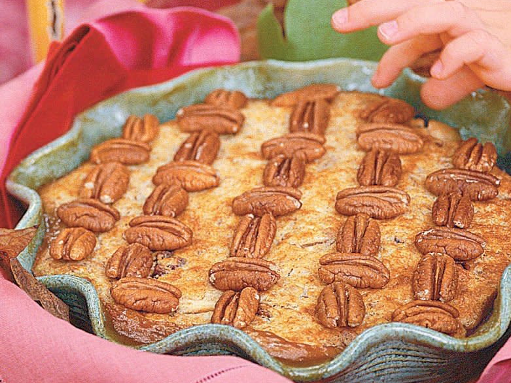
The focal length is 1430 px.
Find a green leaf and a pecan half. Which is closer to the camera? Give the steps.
Green leaf: pixel (314, 27), depth ≈ 82.2 cm
Pecan half: pixel (464, 183), depth ≈ 69.5 cm
Comparison: 69.5 < 82.2
Answer: pecan half
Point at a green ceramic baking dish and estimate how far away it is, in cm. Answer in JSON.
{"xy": [379, 346], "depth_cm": 59.8}
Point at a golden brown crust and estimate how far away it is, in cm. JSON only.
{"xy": [304, 232], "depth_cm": 68.1}
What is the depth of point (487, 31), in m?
0.69
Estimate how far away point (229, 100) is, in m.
0.78
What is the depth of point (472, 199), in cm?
68.9
